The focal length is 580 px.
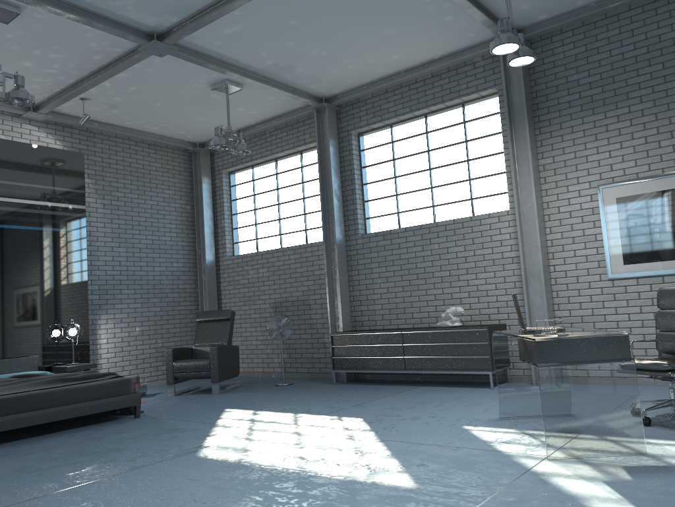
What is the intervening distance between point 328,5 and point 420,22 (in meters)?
1.10

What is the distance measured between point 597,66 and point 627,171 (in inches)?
47.5

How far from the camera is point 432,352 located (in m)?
6.87

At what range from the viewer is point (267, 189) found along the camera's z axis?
9679mm

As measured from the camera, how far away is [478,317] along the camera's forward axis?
23.3 feet

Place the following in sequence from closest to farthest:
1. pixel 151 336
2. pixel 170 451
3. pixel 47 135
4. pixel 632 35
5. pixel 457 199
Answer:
pixel 170 451 < pixel 632 35 < pixel 457 199 < pixel 47 135 < pixel 151 336

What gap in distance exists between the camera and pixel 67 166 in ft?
27.2

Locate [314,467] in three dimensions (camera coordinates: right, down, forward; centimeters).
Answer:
(-15, 135, 370)

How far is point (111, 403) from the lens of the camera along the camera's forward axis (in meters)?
5.89

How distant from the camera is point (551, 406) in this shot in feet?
11.5

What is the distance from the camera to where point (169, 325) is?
31.1 ft

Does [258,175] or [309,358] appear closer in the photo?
[309,358]

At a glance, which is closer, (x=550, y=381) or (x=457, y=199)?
(x=550, y=381)

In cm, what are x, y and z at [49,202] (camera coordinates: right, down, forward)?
(-396, -70, 802)

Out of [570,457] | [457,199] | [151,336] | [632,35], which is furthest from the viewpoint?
[151,336]

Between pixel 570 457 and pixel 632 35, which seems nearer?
pixel 570 457

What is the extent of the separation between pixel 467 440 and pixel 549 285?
113 inches

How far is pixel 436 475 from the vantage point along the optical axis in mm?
3333

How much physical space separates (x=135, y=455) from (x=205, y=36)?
14.1ft

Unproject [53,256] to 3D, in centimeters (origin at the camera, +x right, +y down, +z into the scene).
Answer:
(-387, 4, 798)

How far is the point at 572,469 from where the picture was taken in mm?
3277

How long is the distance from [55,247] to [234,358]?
2892 millimetres

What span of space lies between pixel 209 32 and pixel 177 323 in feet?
16.5
